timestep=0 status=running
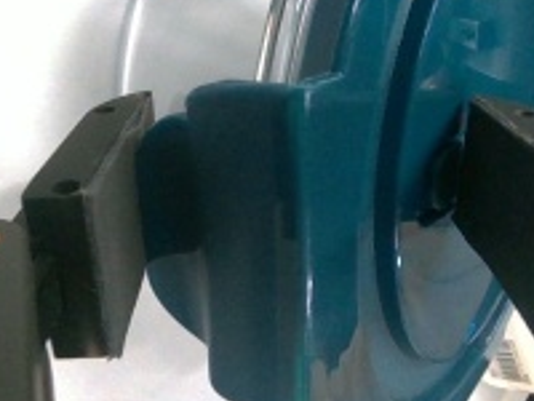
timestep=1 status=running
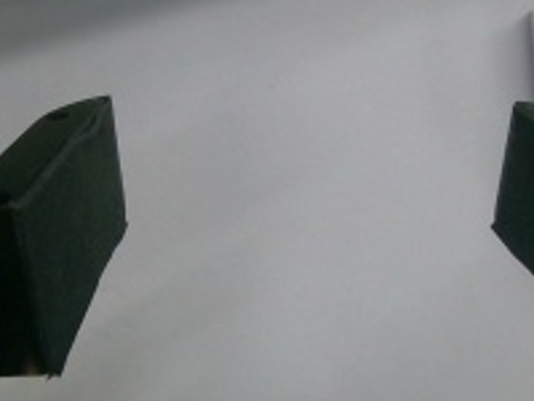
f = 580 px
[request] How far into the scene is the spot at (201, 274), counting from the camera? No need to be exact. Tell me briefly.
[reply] Estimated at 18 centimeters.
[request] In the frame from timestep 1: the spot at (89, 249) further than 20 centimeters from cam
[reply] No
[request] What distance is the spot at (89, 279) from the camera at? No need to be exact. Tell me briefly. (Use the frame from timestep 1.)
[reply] About 9 centimeters from the camera.
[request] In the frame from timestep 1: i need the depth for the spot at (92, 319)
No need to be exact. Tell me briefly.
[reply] About 16 centimeters.
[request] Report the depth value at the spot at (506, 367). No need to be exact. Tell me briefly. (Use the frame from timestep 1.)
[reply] Estimated at 20 centimeters.
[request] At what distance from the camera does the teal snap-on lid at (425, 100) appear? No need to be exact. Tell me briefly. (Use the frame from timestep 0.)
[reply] The teal snap-on lid at (425, 100) sits about 10 centimeters away.
